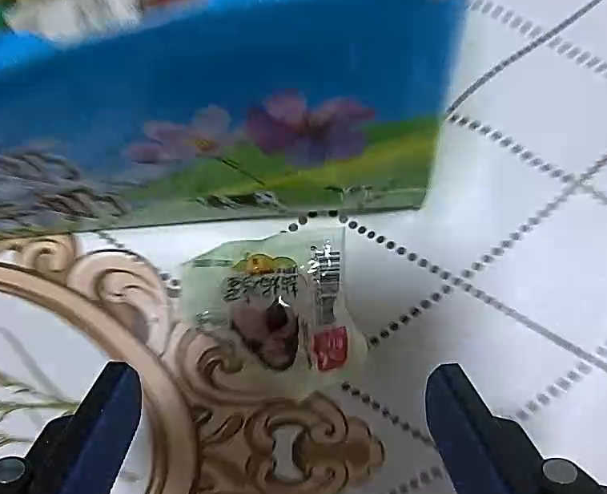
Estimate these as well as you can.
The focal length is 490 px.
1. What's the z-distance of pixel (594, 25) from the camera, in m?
0.179 meters.
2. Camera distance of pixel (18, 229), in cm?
19.5 centimeters.
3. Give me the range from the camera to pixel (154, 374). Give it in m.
0.190 meters.
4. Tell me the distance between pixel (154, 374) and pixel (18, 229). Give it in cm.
9.0 centimeters.
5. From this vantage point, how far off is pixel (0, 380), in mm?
201 millimeters.
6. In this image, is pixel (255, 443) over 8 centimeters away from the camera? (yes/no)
Yes.
